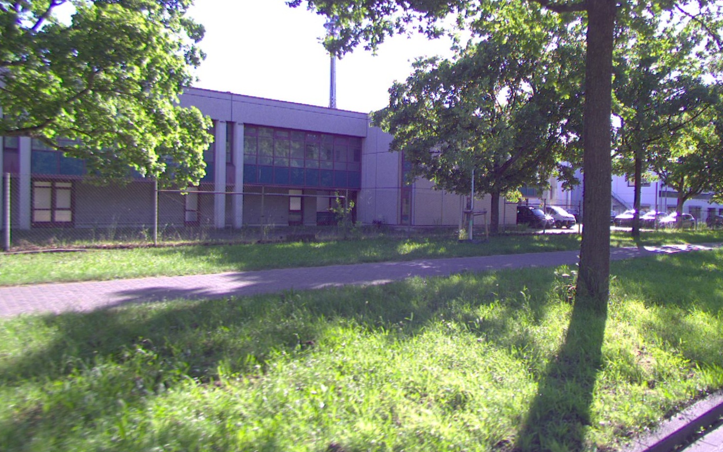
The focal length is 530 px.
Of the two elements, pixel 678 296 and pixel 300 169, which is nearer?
pixel 678 296

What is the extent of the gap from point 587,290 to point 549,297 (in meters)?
0.56

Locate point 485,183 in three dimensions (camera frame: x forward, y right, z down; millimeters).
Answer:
(22775, 5479, -1784)

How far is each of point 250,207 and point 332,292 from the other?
29.6 meters

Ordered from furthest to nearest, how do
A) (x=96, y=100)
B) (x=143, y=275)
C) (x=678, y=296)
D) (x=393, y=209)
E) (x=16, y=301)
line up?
(x=393, y=209) > (x=96, y=100) > (x=143, y=275) > (x=678, y=296) > (x=16, y=301)

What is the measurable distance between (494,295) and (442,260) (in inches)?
177

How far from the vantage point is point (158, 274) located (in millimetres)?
9017

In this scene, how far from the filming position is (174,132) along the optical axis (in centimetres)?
1253

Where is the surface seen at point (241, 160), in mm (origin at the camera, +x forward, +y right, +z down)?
(32446, -7264, -3852)

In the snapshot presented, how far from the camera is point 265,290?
7328mm

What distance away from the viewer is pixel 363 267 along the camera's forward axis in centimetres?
1054

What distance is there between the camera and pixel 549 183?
91.7 feet

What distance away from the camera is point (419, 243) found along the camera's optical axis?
15.6 meters

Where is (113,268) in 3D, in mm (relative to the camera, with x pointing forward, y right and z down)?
(9110, -4164, 684)

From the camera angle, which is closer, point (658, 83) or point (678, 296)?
point (678, 296)

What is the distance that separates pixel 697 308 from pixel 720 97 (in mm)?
17067

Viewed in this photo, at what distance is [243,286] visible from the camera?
812 cm

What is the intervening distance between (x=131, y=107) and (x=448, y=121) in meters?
13.9

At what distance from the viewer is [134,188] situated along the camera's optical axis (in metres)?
31.9

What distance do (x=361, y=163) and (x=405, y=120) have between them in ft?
44.6

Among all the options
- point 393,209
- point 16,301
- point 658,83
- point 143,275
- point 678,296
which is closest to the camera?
point 16,301

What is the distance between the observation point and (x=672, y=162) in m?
33.0
